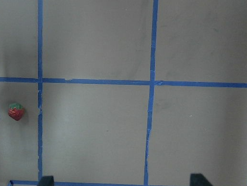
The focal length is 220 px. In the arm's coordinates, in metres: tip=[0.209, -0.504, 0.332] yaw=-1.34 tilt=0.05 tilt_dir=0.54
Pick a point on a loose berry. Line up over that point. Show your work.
Loose berry: pixel (17, 111)
Going straight down, the gripper lands at: (113, 117)
Error right in the image ≈ -0.201 m
Error up in the image ≈ 0.019 m
Image right, in the arm's axes = (cos(yaw), sin(yaw)) = (cos(-1.34), sin(-1.34)) = (0.229, -0.973)
Image up, in the arm's axes = (-sin(yaw), cos(yaw)) = (0.973, 0.229)
Move = error right * image right + error up * image up = -0.201 * (0.229, -0.973) + 0.019 * (0.973, 0.229) = (-0.028, 0.200) m
Target = tip + move = (0.209, -0.504) + (-0.028, 0.200) = (0.181, -0.304) m
Length of the move = sqrt((-0.028)^2 + 0.200^2) = 0.202 m
Lined up before moving (within 0.02 m)? 0.202 >= 0.02, so no
